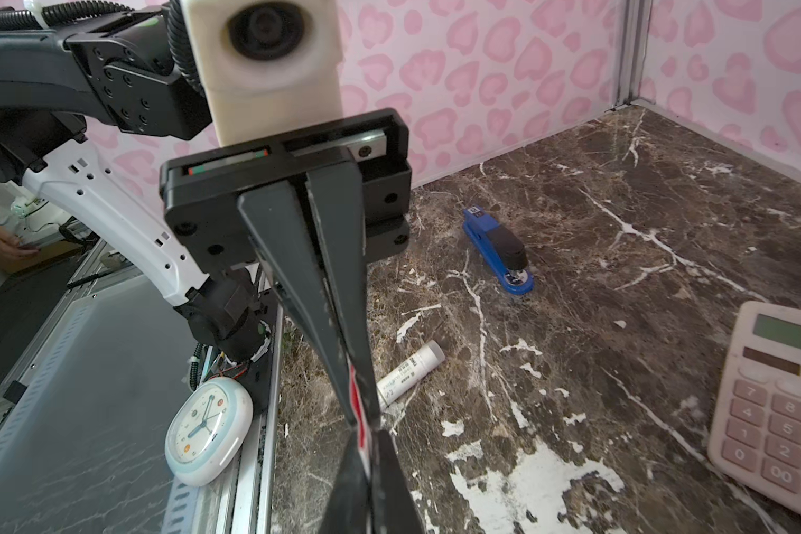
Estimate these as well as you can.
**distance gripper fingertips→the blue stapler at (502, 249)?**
approximately 385 mm

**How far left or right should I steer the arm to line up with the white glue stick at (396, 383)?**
36 mm to the right

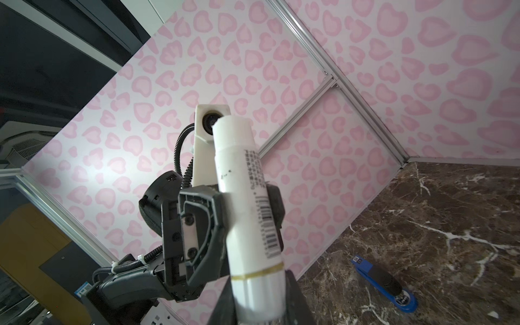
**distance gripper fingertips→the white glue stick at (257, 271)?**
approximately 26 mm

